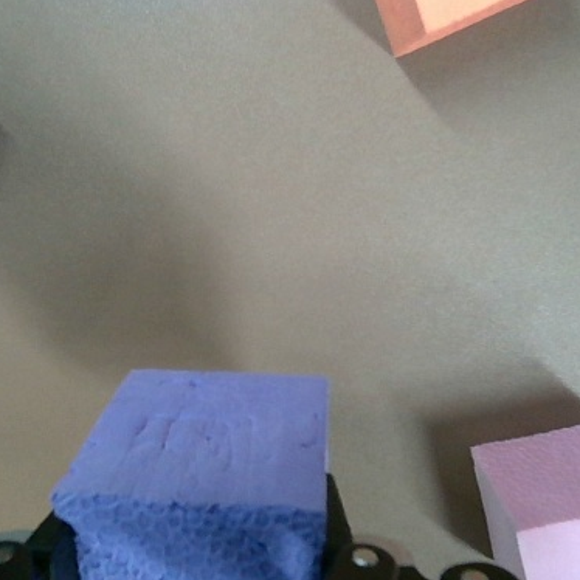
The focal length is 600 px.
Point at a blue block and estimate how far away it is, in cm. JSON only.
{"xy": [188, 497], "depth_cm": 12.6}
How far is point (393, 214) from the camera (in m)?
0.239
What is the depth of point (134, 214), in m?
0.247
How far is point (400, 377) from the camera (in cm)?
25.6
